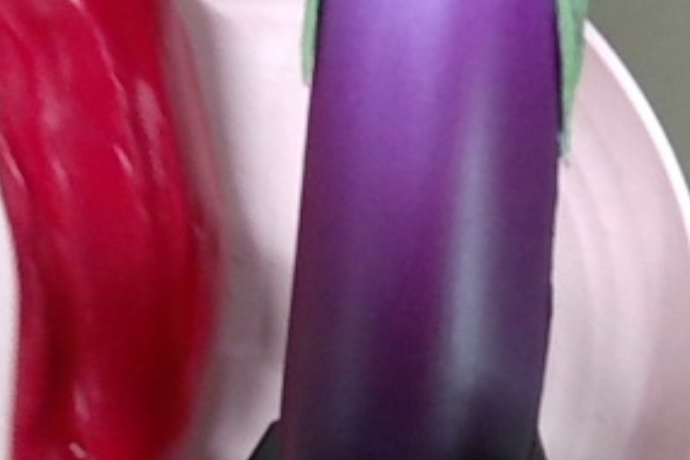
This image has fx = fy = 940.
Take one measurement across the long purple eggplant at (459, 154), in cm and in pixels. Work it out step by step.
Actual size ≈ 3.1 cm
Edges: (309, 140), (558, 164)
Size in pixels = sqrt((558 - 309)^2 + (164 - 140)^2) = 250 px
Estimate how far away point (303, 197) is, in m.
0.119
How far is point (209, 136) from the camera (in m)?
0.182
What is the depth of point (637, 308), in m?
0.208
